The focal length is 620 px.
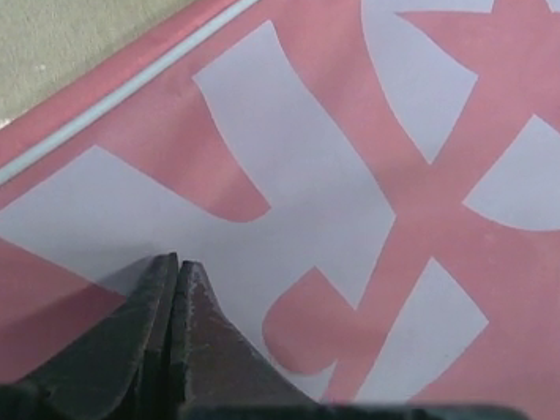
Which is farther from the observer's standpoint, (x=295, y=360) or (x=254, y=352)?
(x=295, y=360)

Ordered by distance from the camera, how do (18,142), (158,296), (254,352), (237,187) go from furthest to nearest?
(237,187) → (18,142) → (158,296) → (254,352)

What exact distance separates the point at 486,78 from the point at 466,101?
0.010 m

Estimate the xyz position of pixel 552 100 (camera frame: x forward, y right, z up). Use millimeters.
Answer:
(205, 87, 35)

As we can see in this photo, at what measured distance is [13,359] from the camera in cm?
14.3

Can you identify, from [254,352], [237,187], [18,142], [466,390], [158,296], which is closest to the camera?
[254,352]

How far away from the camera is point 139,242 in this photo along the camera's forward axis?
156mm

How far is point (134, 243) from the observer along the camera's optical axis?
6.11 inches

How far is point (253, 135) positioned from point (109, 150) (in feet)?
0.129

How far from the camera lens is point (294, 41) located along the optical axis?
0.171 metres

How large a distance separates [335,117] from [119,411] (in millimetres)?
124

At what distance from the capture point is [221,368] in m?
0.086

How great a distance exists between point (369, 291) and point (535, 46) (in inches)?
3.71

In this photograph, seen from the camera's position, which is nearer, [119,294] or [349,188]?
[119,294]

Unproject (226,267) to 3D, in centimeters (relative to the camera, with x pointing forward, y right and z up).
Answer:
(16.7, -1.5, -1.5)

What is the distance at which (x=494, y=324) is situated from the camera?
205mm

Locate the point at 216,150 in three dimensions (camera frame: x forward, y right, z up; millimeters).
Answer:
(163, -17, 16)

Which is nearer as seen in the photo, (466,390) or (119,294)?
(119,294)

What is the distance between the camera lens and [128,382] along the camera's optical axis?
79 millimetres

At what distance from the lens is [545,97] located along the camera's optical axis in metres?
0.204

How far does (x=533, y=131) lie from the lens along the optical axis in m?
0.204

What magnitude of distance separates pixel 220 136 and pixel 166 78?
0.069 ft

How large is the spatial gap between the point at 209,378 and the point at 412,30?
0.446 feet
